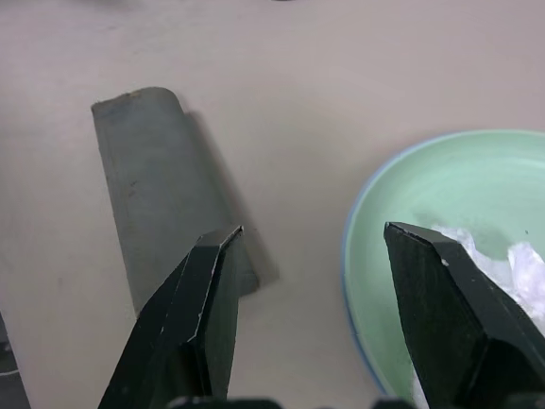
depth of the spot at (274,203) -> Roughly 0.18 metres.
depth of the spot at (279,213) -> Roughly 0.18 metres.
depth of the spot at (434,388) -> Roughly 0.06 metres.
